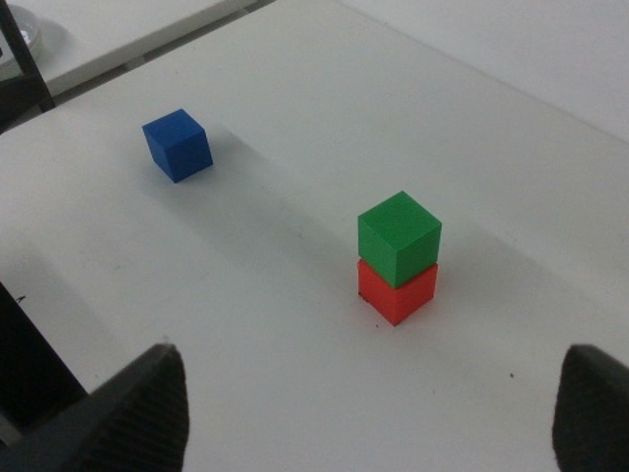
What's the minimum gripper opening that fits around the blue cube? about 6.6 centimetres
